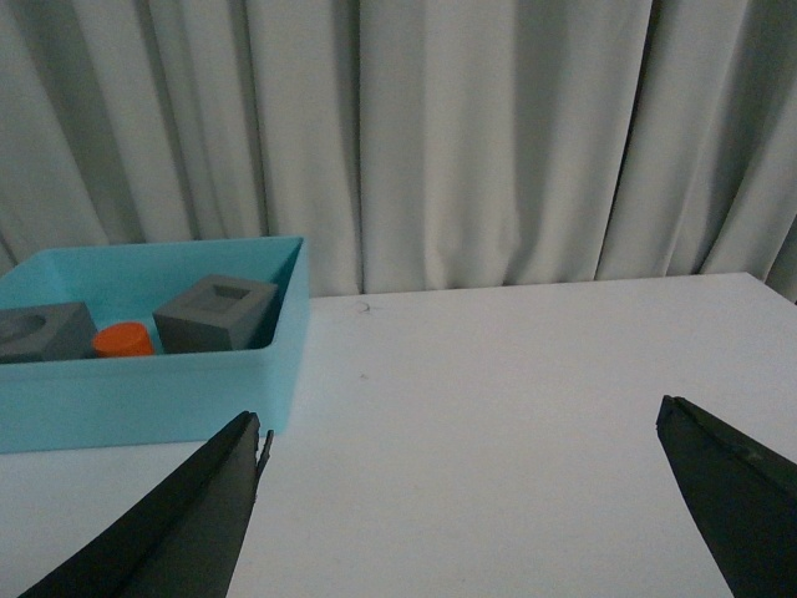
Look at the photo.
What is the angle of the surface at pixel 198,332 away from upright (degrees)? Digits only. 4
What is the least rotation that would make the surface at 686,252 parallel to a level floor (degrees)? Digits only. 84
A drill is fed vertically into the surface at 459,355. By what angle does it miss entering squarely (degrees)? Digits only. 0
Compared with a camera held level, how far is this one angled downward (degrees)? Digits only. 30
